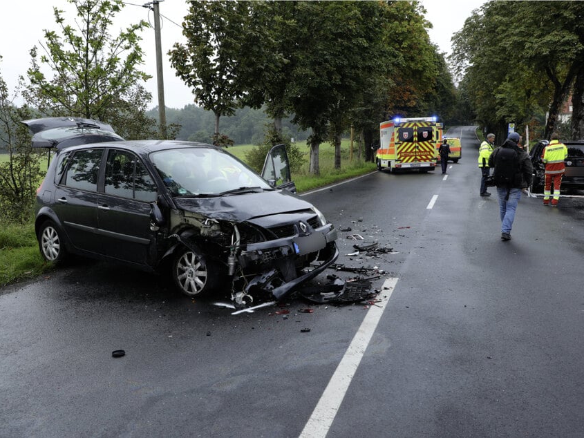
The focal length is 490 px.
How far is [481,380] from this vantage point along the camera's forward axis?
3.51m

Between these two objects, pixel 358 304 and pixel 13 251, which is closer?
pixel 358 304

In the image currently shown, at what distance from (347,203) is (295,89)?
348 inches

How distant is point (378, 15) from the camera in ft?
79.1

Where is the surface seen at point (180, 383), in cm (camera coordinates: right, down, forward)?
(-81, 120, 361)

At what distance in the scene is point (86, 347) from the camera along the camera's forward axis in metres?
4.37

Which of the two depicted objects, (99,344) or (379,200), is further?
(379,200)

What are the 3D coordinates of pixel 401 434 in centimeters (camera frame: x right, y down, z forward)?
(64, 127, 287)

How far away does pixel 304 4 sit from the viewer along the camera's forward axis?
21368 mm

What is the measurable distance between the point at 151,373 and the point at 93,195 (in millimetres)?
3218

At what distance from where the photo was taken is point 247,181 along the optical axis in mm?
6407

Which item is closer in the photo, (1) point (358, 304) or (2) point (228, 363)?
(2) point (228, 363)

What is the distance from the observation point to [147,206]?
5.68 meters

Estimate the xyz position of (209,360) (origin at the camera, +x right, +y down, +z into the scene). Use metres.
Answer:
(-0.66, 1.14, 3.97)

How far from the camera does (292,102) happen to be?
75.8 ft

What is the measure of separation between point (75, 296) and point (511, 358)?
4.67m

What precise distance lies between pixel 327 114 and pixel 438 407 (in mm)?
22314

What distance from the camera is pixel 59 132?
824 centimetres

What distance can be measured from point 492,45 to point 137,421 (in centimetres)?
3487

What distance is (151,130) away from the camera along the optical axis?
1555 cm

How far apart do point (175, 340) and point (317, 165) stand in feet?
71.9

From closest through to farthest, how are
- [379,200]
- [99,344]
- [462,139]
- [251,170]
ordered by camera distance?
1. [99,344]
2. [251,170]
3. [379,200]
4. [462,139]

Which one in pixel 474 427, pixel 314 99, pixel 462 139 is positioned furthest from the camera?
pixel 462 139
